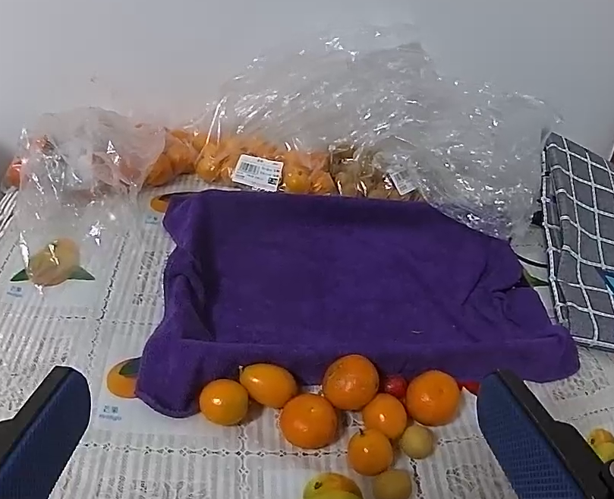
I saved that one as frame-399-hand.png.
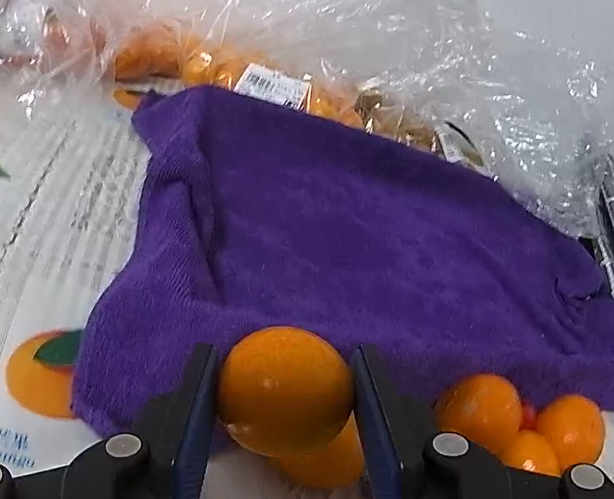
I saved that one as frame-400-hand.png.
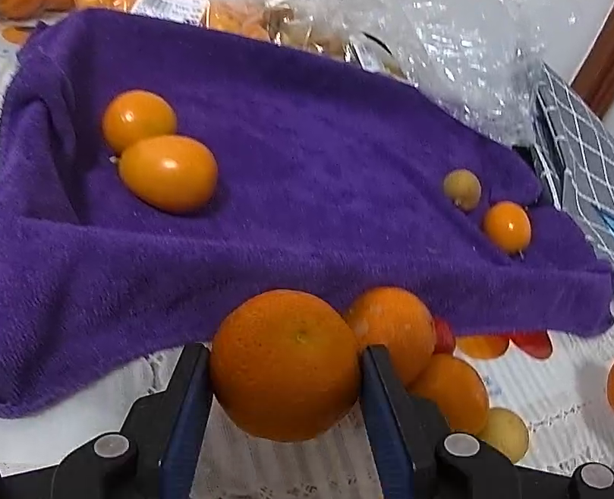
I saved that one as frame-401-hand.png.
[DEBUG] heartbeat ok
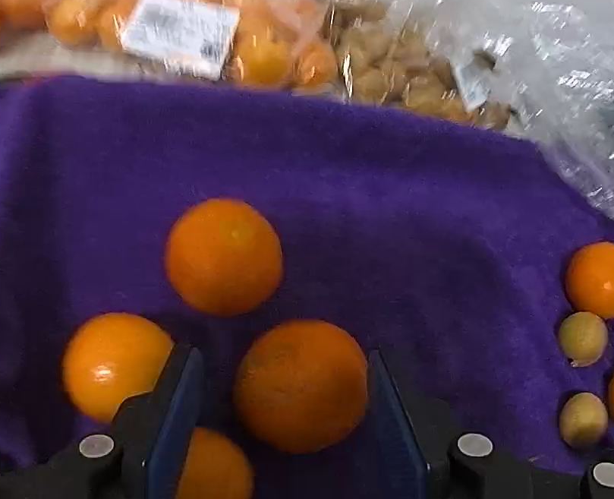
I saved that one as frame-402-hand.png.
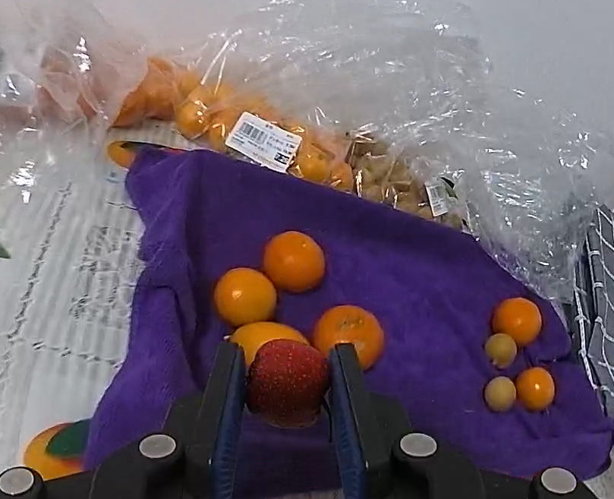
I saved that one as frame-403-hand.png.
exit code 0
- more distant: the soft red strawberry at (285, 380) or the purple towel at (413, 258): purple towel
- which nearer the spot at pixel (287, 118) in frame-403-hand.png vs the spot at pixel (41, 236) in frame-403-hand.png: spot at pixel (41, 236) in frame-403-hand.png
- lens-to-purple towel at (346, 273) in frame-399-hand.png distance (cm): 46
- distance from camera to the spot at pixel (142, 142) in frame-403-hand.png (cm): 35
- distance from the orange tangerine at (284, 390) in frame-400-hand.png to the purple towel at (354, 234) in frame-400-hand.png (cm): 19
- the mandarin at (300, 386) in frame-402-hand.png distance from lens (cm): 13
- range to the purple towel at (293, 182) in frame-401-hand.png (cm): 25
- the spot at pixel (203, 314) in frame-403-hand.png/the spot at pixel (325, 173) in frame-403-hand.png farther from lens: spot at pixel (325, 173) in frame-403-hand.png
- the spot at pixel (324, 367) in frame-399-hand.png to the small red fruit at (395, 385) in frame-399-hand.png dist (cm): 6
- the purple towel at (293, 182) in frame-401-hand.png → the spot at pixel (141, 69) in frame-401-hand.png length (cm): 12
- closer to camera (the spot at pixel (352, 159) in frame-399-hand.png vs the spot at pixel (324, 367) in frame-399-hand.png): spot at pixel (324, 367) in frame-399-hand.png
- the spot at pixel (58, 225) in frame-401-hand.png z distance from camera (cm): 12
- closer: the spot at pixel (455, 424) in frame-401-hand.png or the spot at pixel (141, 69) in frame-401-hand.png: spot at pixel (455, 424) in frame-401-hand.png
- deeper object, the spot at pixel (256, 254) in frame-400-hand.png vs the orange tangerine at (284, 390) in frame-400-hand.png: spot at pixel (256, 254) in frame-400-hand.png
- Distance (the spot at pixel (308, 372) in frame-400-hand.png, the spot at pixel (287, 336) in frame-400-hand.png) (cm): 1
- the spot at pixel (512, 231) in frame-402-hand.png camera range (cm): 24
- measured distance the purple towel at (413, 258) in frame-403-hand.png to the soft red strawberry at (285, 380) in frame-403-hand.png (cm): 30
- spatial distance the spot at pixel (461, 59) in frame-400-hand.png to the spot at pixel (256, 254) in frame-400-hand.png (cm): 31
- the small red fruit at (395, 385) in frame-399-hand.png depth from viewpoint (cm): 34
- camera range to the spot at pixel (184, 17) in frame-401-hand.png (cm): 33
